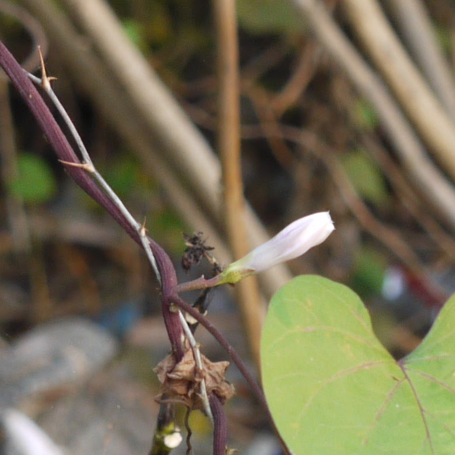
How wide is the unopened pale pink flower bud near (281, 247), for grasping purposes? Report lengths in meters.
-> 0.008 m
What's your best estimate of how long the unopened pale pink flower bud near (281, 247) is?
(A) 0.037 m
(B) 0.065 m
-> A
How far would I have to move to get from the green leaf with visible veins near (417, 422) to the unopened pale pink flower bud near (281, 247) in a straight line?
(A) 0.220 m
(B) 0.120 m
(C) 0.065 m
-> C
